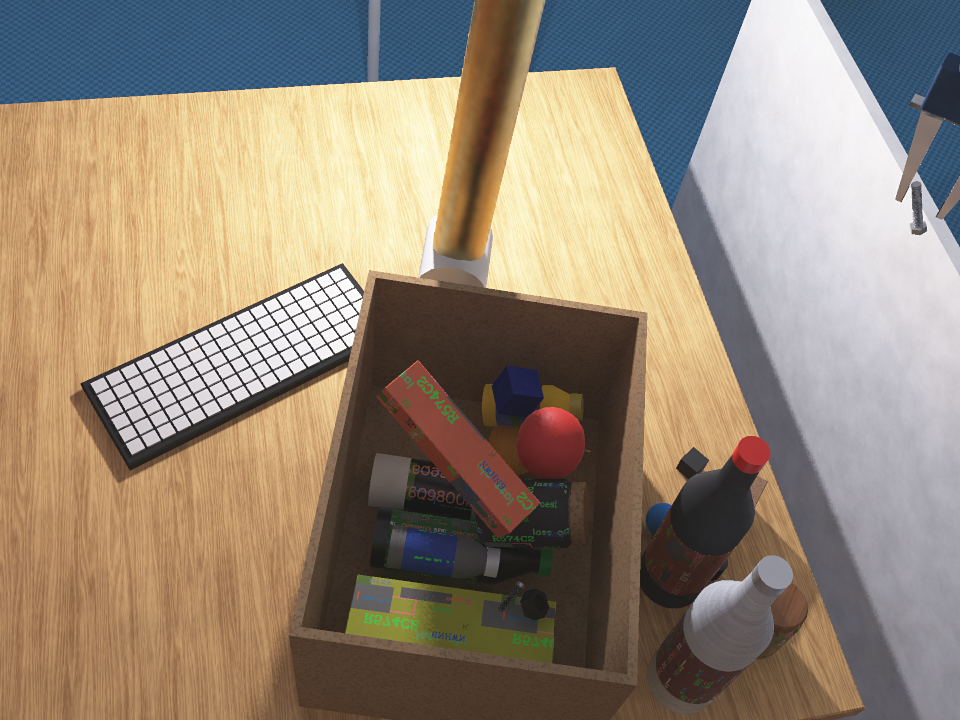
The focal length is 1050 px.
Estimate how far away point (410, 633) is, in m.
1.023
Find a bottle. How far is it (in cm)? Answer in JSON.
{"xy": [717, 638], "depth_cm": 95.4}
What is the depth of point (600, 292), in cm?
141.2
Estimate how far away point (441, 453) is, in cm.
100.8
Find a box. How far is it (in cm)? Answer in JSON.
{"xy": [458, 450], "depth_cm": 101.4}
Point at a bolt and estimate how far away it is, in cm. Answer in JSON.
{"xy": [917, 210], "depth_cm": 108.2}
